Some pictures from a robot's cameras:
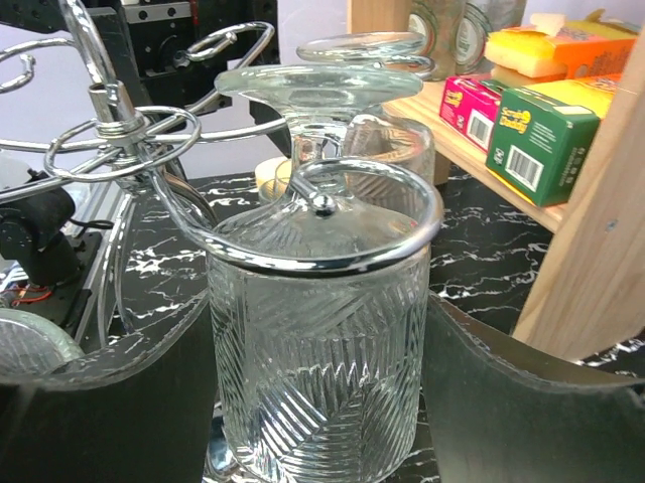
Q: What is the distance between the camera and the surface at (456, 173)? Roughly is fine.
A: 0.76 meters
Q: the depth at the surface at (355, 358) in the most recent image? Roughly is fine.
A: 0.10 meters
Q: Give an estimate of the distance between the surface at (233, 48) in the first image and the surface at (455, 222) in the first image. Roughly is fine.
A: 0.45 meters
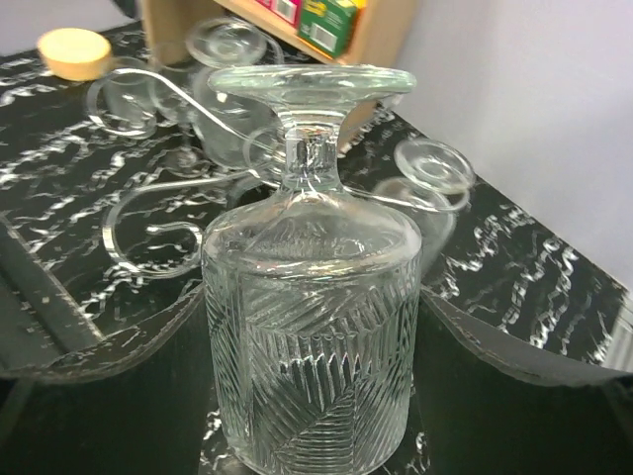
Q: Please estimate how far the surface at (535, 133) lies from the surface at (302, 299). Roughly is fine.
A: 0.73 meters
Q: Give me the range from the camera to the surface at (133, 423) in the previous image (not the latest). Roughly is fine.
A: 0.07 meters
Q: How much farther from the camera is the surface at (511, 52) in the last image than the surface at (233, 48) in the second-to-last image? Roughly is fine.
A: 0.32 meters
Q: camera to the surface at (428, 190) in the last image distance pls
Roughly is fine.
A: 0.27 meters
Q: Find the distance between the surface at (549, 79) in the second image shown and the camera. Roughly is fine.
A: 0.62 meters
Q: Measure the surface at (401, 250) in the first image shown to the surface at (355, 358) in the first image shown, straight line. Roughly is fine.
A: 0.03 meters
